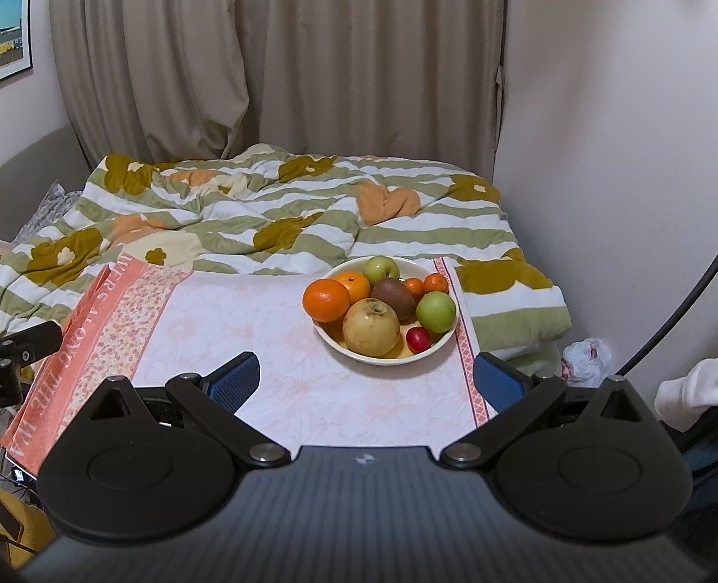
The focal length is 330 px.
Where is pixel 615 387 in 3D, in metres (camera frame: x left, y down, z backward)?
(-0.072, 0.032, -0.071)

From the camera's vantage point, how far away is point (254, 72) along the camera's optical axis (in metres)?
1.212

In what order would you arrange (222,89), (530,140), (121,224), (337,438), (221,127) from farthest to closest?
(221,127) > (222,89) > (530,140) > (121,224) > (337,438)

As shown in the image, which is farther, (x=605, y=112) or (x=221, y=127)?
(x=221, y=127)

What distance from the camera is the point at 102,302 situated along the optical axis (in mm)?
478

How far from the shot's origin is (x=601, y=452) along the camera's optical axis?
46 mm

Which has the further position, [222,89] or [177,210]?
[222,89]

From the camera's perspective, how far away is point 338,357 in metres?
0.425

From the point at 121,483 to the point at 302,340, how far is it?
0.411 m

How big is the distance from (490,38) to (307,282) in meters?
1.301

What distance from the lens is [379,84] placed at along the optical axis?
130.0 centimetres

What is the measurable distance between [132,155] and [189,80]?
528mm

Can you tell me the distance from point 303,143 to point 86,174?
1240 millimetres

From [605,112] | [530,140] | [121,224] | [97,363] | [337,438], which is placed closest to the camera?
[337,438]

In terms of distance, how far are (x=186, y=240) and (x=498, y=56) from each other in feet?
4.534

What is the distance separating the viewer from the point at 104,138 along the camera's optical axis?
4.113 ft

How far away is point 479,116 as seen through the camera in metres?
1.344

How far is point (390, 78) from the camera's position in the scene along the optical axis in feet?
4.182

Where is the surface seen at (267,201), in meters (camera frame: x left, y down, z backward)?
(0.328, -0.254, -1.100)

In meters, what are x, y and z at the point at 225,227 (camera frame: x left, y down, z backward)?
(0.425, -0.149, -0.974)

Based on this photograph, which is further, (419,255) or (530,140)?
(530,140)

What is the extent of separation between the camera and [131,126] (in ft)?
4.066

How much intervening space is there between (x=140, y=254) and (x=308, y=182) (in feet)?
2.124
